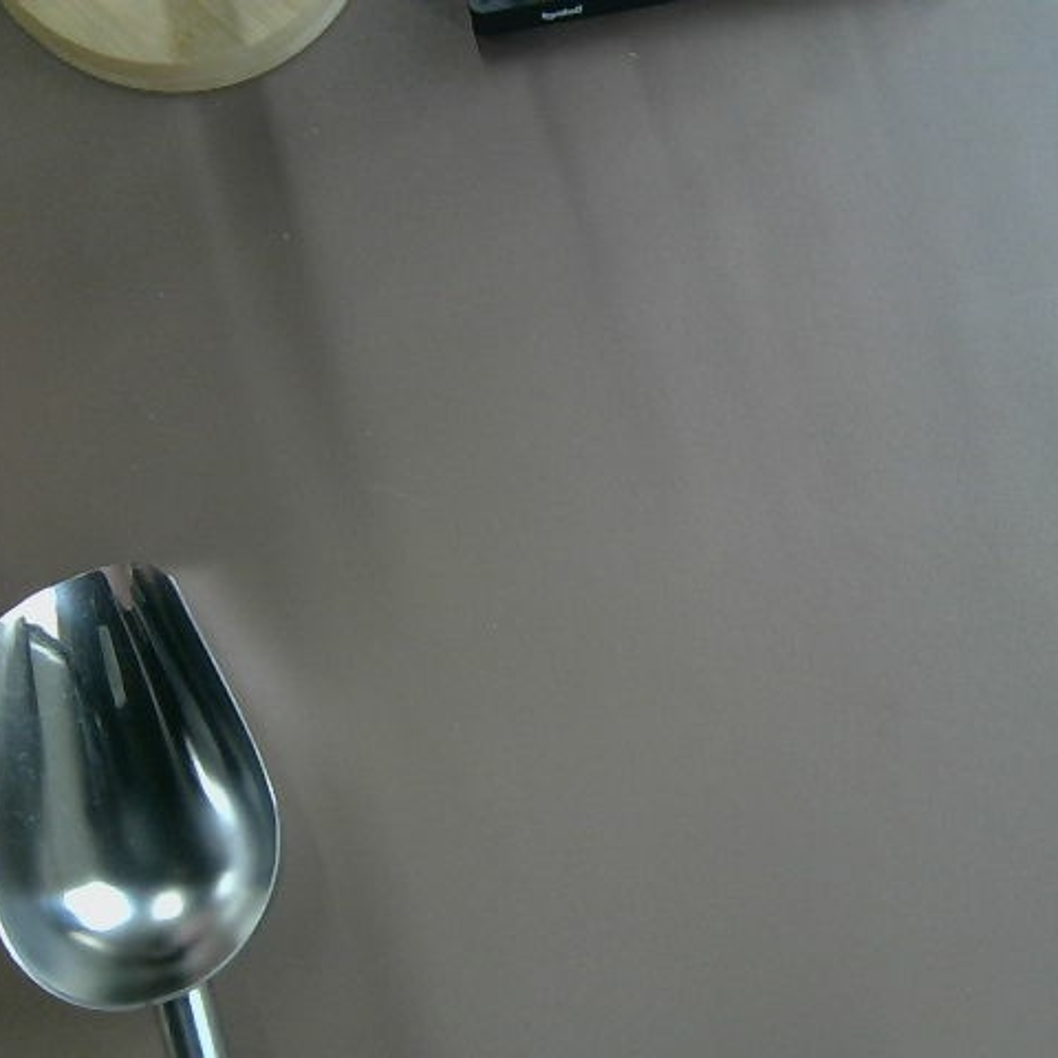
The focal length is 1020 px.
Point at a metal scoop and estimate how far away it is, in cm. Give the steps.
Position in the image: (131, 825)
Edge pixels: (130, 567), (130, 1008)
Span in pixels = 1008 - 567 = 441 px
Physical span: about 14.7 cm
Distance from the camera = focal length * physical span / span in pixels = 1020 * 14.7 / 441 = 34.0 cm
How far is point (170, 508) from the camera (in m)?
0.376
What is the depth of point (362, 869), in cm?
37.4
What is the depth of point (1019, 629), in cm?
38.8
